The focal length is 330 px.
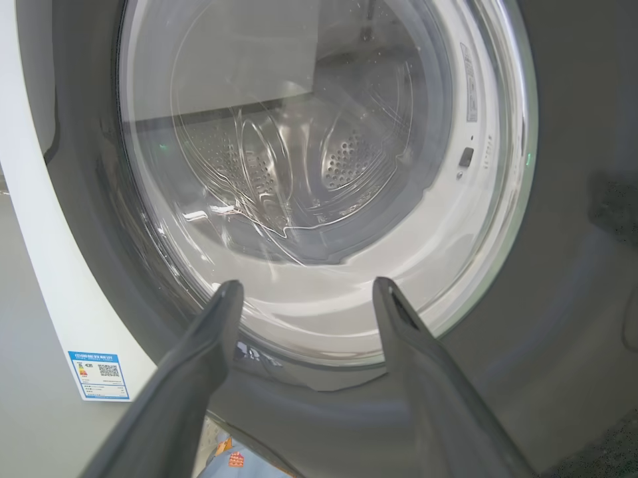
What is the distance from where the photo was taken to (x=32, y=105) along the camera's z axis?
0.26m

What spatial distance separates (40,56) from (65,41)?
0.02 meters

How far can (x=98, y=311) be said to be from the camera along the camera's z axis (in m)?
0.40

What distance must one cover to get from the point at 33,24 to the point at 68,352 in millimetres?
398

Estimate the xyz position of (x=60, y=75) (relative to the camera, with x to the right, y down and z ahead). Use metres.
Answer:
(-0.201, -0.127, 0.243)

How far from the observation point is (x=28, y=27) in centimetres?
22.8

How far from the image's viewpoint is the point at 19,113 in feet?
0.92

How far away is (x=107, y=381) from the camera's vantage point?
18.51 inches

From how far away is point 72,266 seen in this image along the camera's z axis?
366 millimetres

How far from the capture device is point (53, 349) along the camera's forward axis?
57.6 centimetres

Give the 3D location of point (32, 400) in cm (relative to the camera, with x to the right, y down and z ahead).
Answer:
(-44.6, 25.3, 49.2)

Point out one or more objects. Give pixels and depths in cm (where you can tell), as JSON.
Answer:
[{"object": "machine", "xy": [36, 219], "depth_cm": 33.3}, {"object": "blue sticker", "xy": [100, 374], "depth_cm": 46.1}, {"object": "drum", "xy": [291, 166]}]

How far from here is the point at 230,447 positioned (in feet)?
1.36

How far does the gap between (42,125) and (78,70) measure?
0.06m

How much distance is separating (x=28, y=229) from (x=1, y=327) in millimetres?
427
